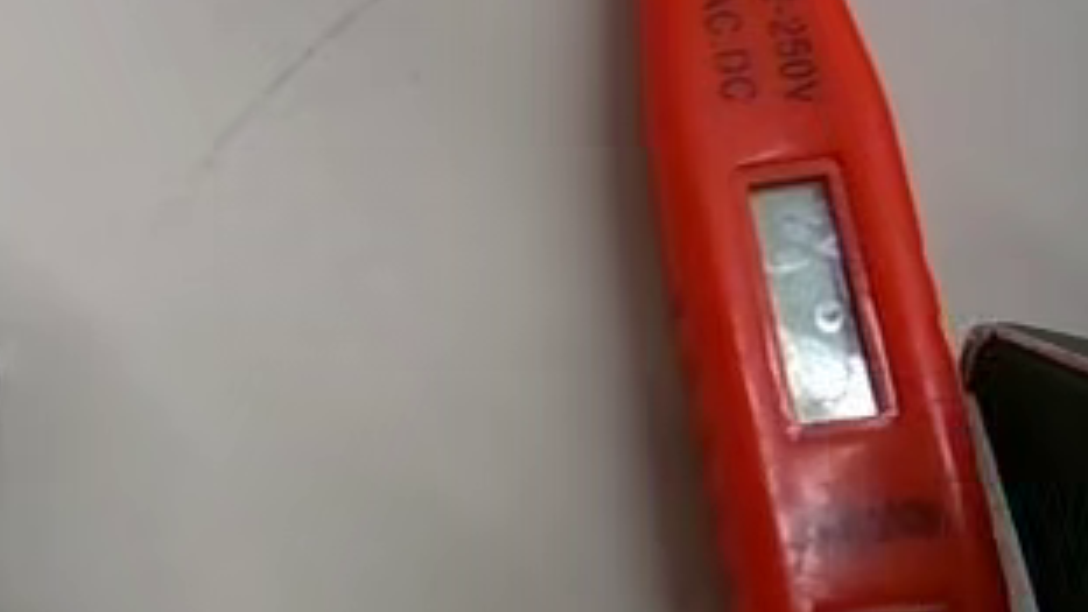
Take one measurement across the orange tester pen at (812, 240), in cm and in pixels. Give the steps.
True size ≈ 1.8 cm
Endpoints: (670, 273), (919, 217)
Apparent size = √((919 - 670)² + (273 - 217)²) = 255 px
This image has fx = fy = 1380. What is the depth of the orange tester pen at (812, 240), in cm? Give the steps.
Depth = focal length · true size / apparent size = 1380 · 1.8 / 255 = 9.7 cm
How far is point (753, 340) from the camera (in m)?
0.095
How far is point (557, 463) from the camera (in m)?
0.102
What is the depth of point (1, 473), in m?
0.101
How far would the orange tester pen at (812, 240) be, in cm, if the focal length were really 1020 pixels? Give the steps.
Depth = focal length · true size / apparent size = 1020 · 1.8 / 255 = 7.2 cm
